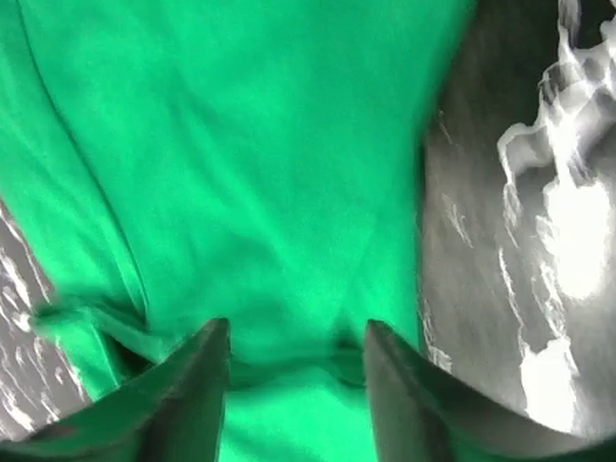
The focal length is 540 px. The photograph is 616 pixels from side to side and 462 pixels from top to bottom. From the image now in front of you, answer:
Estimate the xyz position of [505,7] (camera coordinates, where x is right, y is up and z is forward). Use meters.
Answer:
(0.051, 0.058, 0.142)

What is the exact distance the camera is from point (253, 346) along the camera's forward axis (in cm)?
22.5

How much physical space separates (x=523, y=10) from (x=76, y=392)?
0.365 metres

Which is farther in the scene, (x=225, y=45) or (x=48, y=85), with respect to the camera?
(x=48, y=85)

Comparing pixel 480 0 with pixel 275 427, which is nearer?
pixel 480 0

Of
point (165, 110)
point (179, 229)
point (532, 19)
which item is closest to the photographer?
point (532, 19)

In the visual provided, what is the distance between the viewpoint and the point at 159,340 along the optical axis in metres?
0.242

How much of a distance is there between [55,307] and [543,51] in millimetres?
263

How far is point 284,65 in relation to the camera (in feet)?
0.563

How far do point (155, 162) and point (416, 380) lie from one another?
15.1cm

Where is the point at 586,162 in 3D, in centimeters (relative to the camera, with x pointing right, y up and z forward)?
(7.8, 1.9, 15.2)

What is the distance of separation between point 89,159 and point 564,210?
18.0 centimetres

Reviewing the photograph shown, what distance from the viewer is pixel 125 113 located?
20.8cm

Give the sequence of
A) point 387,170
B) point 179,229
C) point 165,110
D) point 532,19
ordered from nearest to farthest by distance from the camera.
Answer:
point 532,19 < point 387,170 < point 165,110 < point 179,229

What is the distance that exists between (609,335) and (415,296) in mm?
65

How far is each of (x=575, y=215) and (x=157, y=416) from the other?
134 mm

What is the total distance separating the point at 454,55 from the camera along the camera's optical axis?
15.3cm

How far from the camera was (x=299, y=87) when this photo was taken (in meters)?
0.173

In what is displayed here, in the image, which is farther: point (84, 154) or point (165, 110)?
point (84, 154)

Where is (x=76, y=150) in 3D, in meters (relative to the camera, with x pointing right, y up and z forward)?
(-0.096, 0.033, 0.221)

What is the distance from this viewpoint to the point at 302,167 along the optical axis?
186 mm

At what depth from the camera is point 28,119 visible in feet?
0.725

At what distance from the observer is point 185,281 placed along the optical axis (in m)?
0.230
